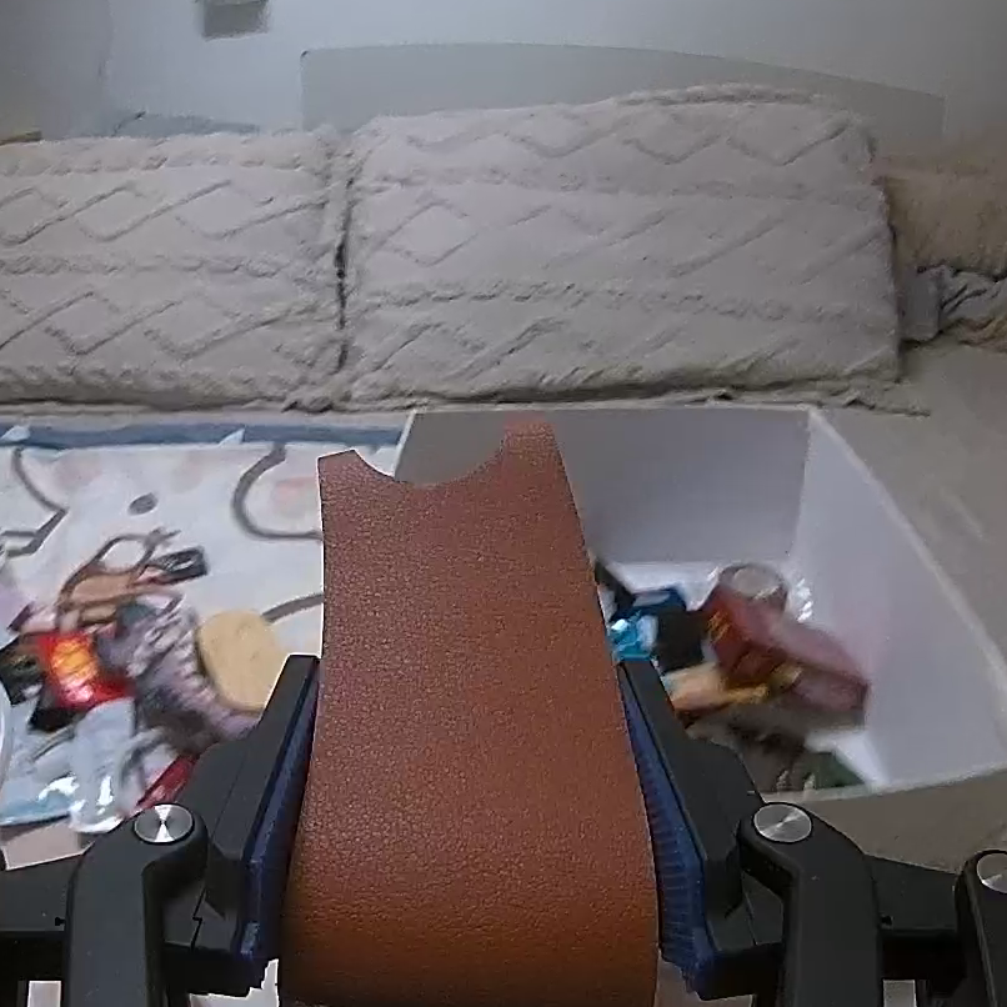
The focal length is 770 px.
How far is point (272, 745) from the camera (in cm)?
9.3
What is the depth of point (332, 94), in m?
1.204
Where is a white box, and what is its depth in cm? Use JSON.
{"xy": [684, 492], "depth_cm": 49.4}
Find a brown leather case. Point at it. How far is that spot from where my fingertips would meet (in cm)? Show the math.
Where the fingertips would meet: pixel (478, 694), depth: about 12.9 cm
Brown leather case: pixel (467, 898), depth: about 7.9 cm
Ahead = object depth - fingertip depth = 7.9 - 12.9 = -5.0 cm
Right of the fingertips: about -0.2 cm
Down from the fingertips: about 1.1 cm
Distance = sqrt(ahead^2 + right^2 + down^2) = sqrt((-5.0)^2 + (-0.2)^2 + 1.1^2) = 5.1 cm
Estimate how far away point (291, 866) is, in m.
0.081
